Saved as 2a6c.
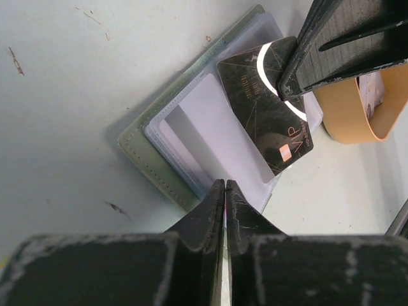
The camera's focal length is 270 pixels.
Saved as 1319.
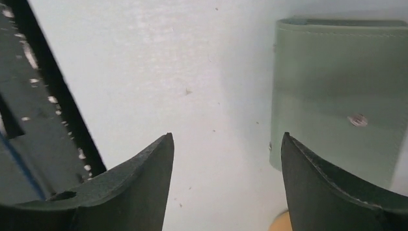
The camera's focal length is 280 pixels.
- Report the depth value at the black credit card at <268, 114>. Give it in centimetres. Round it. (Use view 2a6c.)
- Maybe 18 cm.
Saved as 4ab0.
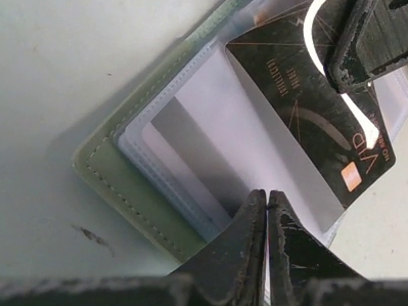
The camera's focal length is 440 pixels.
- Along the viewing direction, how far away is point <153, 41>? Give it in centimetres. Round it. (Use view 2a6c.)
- Looks like 15 cm.
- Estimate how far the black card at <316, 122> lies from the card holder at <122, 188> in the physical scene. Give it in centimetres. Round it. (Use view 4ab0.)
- That's roughly 8 cm.
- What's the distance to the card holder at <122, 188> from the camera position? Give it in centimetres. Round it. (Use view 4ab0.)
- Roughly 14 cm from the viewpoint.
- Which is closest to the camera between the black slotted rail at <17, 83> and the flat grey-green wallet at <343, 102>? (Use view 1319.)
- Looks like the flat grey-green wallet.
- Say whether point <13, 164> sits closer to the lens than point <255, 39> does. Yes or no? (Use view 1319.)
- no
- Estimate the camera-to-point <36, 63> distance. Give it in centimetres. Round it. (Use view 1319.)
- Maybe 20 cm.
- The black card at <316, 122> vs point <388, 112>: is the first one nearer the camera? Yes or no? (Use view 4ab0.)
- yes
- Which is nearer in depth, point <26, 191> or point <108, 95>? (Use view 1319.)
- Point <108, 95> is closer to the camera.
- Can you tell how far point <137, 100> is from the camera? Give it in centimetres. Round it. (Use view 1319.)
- Somewhere near 21 cm.
